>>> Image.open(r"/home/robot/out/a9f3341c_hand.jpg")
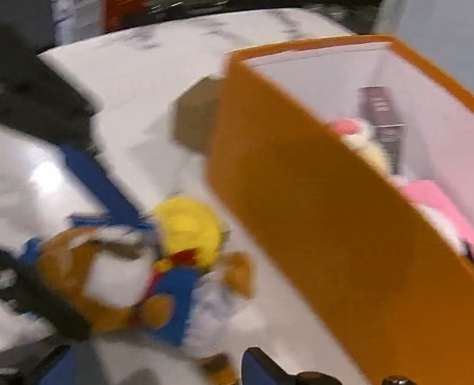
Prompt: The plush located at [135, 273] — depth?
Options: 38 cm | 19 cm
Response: 19 cm

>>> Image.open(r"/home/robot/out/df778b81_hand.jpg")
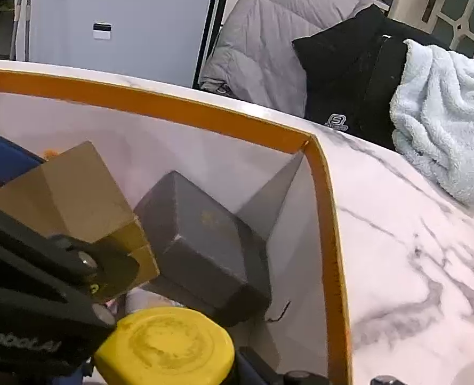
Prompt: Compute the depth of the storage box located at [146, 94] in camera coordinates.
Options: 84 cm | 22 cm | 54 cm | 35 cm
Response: 22 cm

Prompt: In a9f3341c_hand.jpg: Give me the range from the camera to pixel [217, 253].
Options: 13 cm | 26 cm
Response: 26 cm

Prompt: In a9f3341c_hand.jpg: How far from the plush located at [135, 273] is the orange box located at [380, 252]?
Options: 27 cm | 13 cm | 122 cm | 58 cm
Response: 13 cm

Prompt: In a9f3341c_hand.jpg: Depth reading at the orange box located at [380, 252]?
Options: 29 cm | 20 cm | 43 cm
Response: 20 cm

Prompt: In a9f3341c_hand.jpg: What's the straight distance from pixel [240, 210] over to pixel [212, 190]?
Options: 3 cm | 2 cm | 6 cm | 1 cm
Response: 3 cm

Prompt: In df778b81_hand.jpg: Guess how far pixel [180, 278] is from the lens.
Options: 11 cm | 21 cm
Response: 21 cm

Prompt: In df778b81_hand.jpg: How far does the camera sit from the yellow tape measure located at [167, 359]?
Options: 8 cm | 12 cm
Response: 12 cm

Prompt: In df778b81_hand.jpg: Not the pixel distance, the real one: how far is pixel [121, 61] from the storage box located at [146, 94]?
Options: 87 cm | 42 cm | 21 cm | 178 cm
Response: 178 cm

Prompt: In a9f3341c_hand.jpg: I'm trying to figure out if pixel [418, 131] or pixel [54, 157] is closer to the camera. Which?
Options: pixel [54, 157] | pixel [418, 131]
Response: pixel [54, 157]

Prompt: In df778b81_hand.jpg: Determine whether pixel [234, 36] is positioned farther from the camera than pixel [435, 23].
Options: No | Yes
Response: No

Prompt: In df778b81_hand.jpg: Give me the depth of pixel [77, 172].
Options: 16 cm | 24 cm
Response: 16 cm

